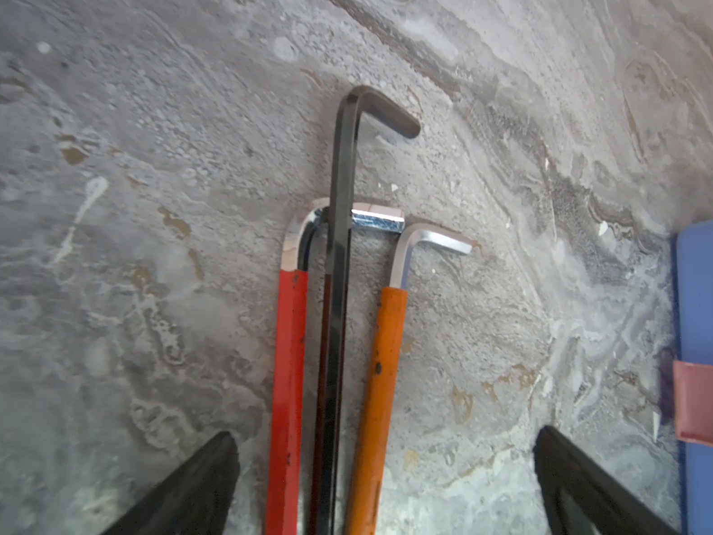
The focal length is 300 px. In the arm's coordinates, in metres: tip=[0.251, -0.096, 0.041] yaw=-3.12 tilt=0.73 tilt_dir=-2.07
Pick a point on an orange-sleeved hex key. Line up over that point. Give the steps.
Orange-sleeved hex key: pixel (382, 368)
Where the gripper would land: (348, 417)
Error right in the picture ≈ 0.010 m
Error up in the picture ≈ 0.019 m
Picture right, in the arm's axes = (cos(yaw), sin(yaw)) = (cos(-3.12), sin(-3.12)) = (-1.000, -0.022)
Picture up, in the arm's axes = (-sin(yaw), cos(yaw)) = (0.022, -1.000)
Move = error right · picture right + error up · picture up = 0.010 · (-1.000, -0.022) + 0.019 · (0.022, -1.000) = (-0.010, -0.019) m
Goal = tip + move = (0.251, -0.096) + (-0.010, -0.019) = (0.241, -0.115) m
Distance to move = √((-0.010)² + (-0.019)²) = 0.021 m
Lined up before the move (within 0.02 m)? 0.021 ≥ 0.02, so no
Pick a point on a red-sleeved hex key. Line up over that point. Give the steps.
Red-sleeved hex key: pixel (290, 345)
Where the gripper would land: (348, 417)
Error right in the picture ≈ -0.025 m
Error up in the picture ≈ 0.029 m
Picture right, in the arm's axes = (cos(yaw), sin(yaw)) = (cos(-3.12), sin(-3.12)) = (-1.000, -0.022)
Picture up, in the arm's axes = (-sin(yaw), cos(yaw)) = (0.022, -1.000)
Move = error right · picture right + error up · picture up = -0.025 · (-1.000, -0.022) + 0.029 · (0.022, -1.000) = (0.026, -0.028) m
Goal = tip + move = (0.251, -0.096) + (0.026, -0.028) = (0.277, -0.124) m
Distance to move = √(0.026² + (-0.028)²) = 0.038 m
Lined up before the move (within 0.02 m)? 0.038 ≥ 0.02, so no
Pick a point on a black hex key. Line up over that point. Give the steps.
Black hex key: pixel (340, 180)
Where the gripper would land: (348, 417)
Error right in the picture ≈ -0.010 m
Error up in the picture ≈ 0.085 m
Picture right, in the arm's axes = (cos(yaw), sin(yaw)) = (cos(-3.12), sin(-3.12)) = (-1.000, -0.022)
Picture up, in the arm's axes = (-sin(yaw), cos(yaw)) = (0.022, -1.000)
Move = error right · picture right + error up · picture up = -0.010 · (-1.000, -0.022) + 0.085 · (0.022, -1.000) = (0.012, -0.085) m
Goal = tip + move = (0.251, -0.096) + (0.012, -0.085) = (0.263, -0.181) m
Distance to move = √(0.012² + (-0.085)²) = 0.086 m
Lined up before the move (within 0.02 m)? 0.086 ≥ 0.02, so no
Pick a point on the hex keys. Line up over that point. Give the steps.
Hex keys: pixel (340, 321)
Where the gripper would land: (348, 417)
Error right in the picture ≈ -0.008 m
Error up in the picture ≈ 0.036 m
Picture right, in the arm's axes = (cos(yaw), sin(yaw)) = (cos(-3.12), sin(-3.12)) = (-1.000, -0.022)
Picture up, in the arm's axes = (-sin(yaw), cos(yaw)) = (0.022, -1.000)
Move = error right · picture right + error up · picture up = -0.008 · (-1.000, -0.022) + 0.036 · (0.022, -1.000) = (0.009, -0.036) m
Goal = tip + move = (0.251, -0.096) + (0.009, -0.036) = (0.260, -0.132) m
Distance to move = √(0.009² + (-0.036)²) = 0.037 m
Lined up before the move (within 0.02 m)? 0.037 ≥ 0.02, so no
